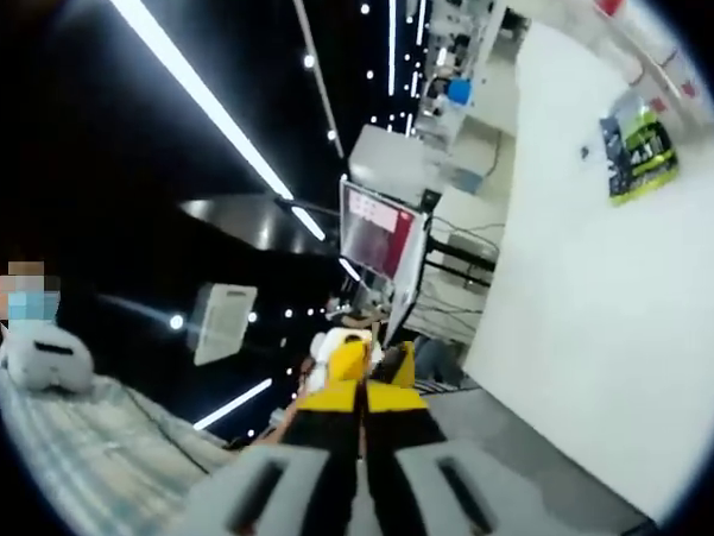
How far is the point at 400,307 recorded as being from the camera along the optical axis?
569 mm

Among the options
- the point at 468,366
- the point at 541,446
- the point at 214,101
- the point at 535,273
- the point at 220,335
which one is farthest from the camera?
the point at 220,335

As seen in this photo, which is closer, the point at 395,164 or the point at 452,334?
the point at 452,334

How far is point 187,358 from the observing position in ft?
7.77

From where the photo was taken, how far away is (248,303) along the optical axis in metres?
2.84

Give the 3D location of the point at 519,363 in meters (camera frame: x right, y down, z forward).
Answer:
(0.226, 0.132, 0.273)

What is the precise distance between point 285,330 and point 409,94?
5979 mm

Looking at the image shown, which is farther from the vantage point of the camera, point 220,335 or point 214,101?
point 220,335

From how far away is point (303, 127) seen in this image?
321.7cm

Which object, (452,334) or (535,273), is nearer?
(535,273)

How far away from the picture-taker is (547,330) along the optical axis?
239 millimetres

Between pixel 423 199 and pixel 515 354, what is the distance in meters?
4.33

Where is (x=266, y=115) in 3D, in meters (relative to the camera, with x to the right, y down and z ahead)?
(-1.101, -1.843, 2.462)

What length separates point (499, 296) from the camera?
428 mm

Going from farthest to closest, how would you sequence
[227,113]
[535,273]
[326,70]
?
[326,70], [227,113], [535,273]

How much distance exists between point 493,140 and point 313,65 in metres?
2.71

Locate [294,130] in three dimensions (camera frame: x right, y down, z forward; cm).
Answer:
(-90.2, -195.9, 307.0)

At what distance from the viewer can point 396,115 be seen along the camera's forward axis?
5.00 meters

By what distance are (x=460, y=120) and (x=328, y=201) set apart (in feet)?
9.87

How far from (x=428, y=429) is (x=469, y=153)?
375.2 centimetres

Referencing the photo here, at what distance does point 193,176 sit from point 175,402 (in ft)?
8.85

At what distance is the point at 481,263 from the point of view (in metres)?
0.75

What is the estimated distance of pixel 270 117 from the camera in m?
2.52
